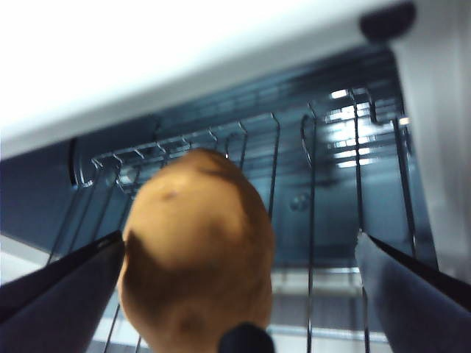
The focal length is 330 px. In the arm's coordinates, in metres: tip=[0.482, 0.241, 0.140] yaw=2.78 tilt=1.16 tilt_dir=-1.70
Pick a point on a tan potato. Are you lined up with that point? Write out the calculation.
Tan potato: pixel (193, 281)
Spot straight below the gripper: (241, 239)
Error right in the image ≈ -0.008 m
Error up in the image ≈ -0.023 m
Image right, in the arm's axes = (cos(yaw), sin(yaw)) = (cos(2.78), sin(2.78)) = (-0.935, 0.354)
Image up, in the arm's axes = (-sin(yaw), cos(yaw)) = (-0.354, -0.935)
Move = error right · image right + error up · image up = -0.008 · (-0.935, 0.354) + (-0.023) · (-0.354, -0.935) = (0.016, 0.019) m
Goal = tip + move = (0.482, 0.241) + (0.016, 0.019) = (0.498, 0.260) m
Distance to move = √(0.016² + 0.019²) = 0.025 m
Lined up (within 0.02 m)? 0.025 ≥ 0.02, so no
